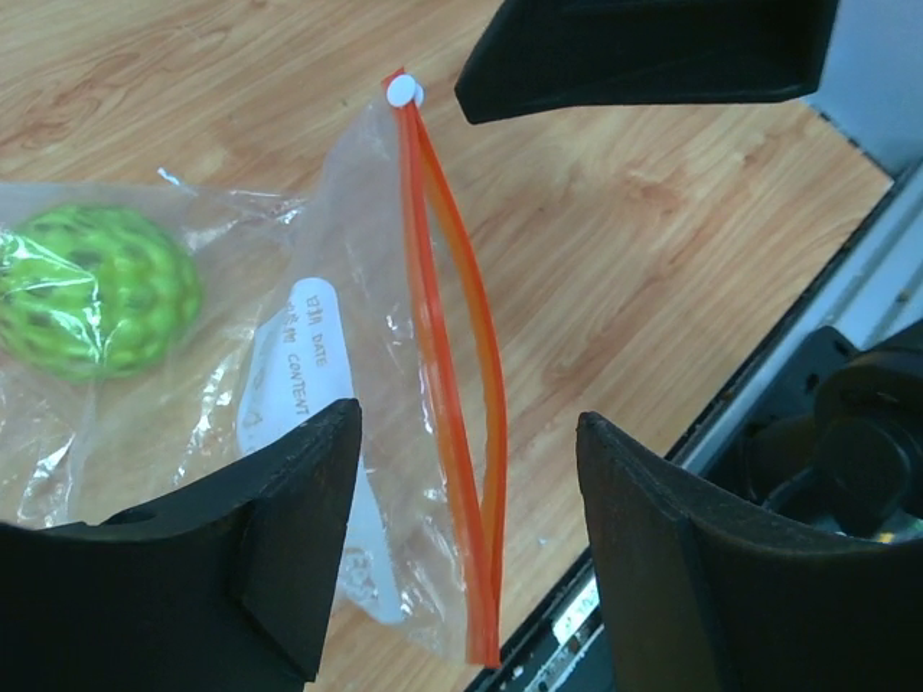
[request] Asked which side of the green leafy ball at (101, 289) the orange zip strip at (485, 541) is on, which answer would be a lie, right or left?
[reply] left
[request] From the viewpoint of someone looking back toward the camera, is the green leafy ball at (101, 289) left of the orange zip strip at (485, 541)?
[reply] no
